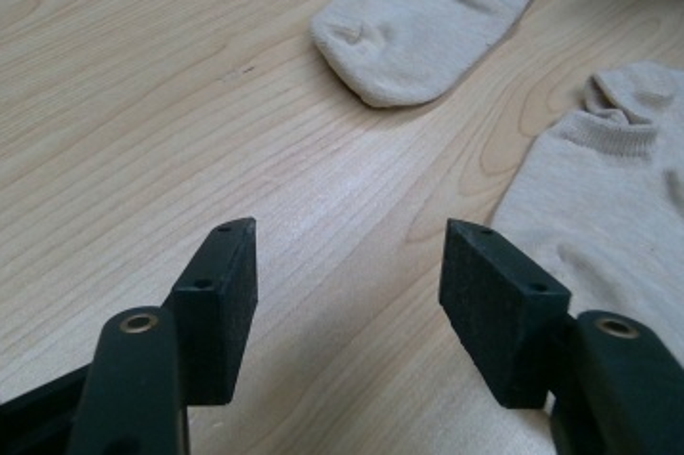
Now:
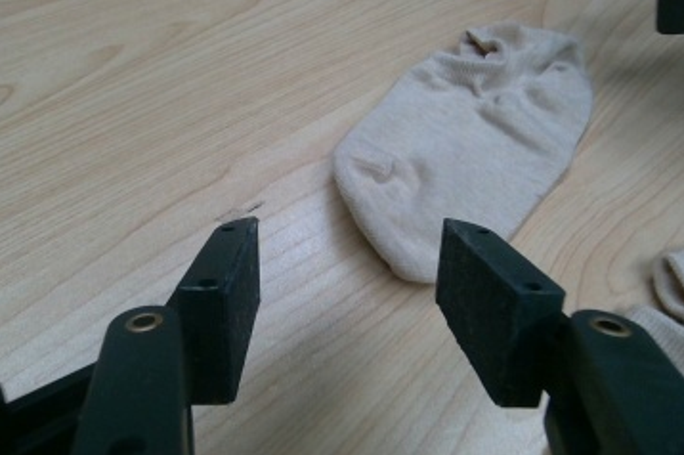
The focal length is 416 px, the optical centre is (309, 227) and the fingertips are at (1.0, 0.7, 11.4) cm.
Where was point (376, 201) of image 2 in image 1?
[349, 56]
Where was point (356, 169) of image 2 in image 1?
[331, 33]
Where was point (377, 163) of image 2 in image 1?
[347, 27]
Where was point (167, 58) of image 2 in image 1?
out of view
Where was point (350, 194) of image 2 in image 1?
[328, 53]
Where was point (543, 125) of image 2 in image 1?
out of view
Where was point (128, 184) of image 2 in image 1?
[144, 60]
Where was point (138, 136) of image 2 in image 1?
[149, 27]
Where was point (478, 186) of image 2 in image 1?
[435, 40]
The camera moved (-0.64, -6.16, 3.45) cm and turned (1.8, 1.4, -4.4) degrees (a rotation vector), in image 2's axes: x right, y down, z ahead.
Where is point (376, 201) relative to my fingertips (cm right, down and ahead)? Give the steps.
In image 1: (349, 56)
Lens distortion: small
Corrected for the turn = (349, 56) rotated by (-1.8, -1.4, 4.4) degrees = (351, 75)
Parallax in y = 75 - 201 = -126 px
Pixels from centre = 75 - 227 = -152 px
Depth = (focal length × move down - pixels from centre × move ahead) / parallax = (416 × (-6.16) - (-152) × 3.45) / (-126) = (-2562.56 - (-524.4)) / (-126) = -2038.16 / (-126) = 16.2 cm
Right of the camera = (x - centre x) × depth / focal length = (376 - 309) × 16.2 / 416 = 2.6 cm
Down from the camera = (y - centre y) × depth / focal length = (201 - 227) × 16.2 / 416 = -1.0 cm
Offset = (right, down, depth) - fingertips = (2.6, -1.0, 16.2) - (1.0, 0.7, 11.4) = (1.6, -1.7, 4.8) cm
Is that point where the fingertips would close? no
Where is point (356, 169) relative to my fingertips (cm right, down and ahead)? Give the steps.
In image 1: (331, 33)
Lens distortion: small
Corrected for the turn = (331, 33) rotated by (-1.8, -1.4, 4.4) degrees = (335, 51)
Parallax in y = 51 - 169 = -118 px
Pixels from centre = 51 - 227 = -176 px
Depth = (focal length × move down - pixels from centre × move ahead) / parallax = (416 × (-6.16) - (-176) × 3.45) / (-118) = (-2562.56 - (-607.2)) / (-118) = -1955.36 / (-118) = 16.6 cm
Right of the camera = (x - centre x) × depth / focal length = (356 - 309) × 16.6 / 416 = 1.9 cm
Down from the camera = (y - centre y) × depth / focal length = (169 - 227) × 16.6 / 416 = -2.3 cm
Offset = (right, down, depth) - fingertips = (1.9, -2.3, 16.6) - (1.0, 0.7, 11.4) = (0.9, -3.0, 5.2) cm
Is that point where the fingertips would close? no
